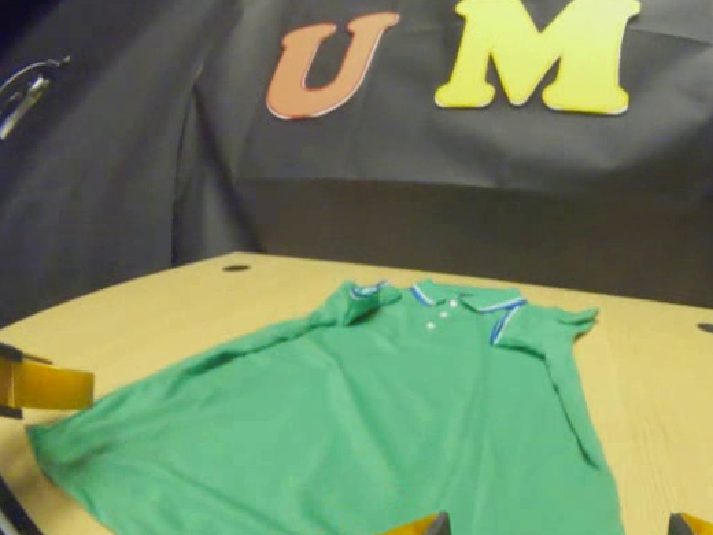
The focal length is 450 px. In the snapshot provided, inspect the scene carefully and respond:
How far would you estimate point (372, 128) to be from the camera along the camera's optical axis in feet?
2.798

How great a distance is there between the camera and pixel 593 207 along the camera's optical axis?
0.648m

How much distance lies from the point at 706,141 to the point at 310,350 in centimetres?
68.1

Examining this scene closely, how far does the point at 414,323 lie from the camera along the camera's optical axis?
53.4 centimetres

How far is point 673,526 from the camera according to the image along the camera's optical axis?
90mm

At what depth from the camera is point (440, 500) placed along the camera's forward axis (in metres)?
0.220

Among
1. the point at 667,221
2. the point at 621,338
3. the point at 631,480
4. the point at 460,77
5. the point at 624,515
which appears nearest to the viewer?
the point at 624,515

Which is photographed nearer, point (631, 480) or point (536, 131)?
point (631, 480)

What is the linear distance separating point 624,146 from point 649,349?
15.87 inches

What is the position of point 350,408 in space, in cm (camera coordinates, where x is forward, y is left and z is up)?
(33.4, 1.0, -12.2)

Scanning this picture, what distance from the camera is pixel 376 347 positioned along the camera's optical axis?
18.09 inches

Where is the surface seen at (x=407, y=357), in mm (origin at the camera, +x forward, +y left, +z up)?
(434, -50, -101)

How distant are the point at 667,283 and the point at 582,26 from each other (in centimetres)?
58.3

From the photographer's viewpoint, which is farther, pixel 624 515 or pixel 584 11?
pixel 584 11

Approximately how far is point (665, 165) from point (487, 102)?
0.342 meters

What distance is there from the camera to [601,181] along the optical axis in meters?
0.630

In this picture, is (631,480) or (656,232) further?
(656,232)

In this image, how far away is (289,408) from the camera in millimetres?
342

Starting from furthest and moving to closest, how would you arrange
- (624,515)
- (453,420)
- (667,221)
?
(667,221), (453,420), (624,515)

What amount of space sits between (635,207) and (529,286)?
0.809 ft

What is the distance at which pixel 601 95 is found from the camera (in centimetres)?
62.3

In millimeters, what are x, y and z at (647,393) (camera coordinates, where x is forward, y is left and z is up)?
(315, -257, -128)

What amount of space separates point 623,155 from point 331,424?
0.633m
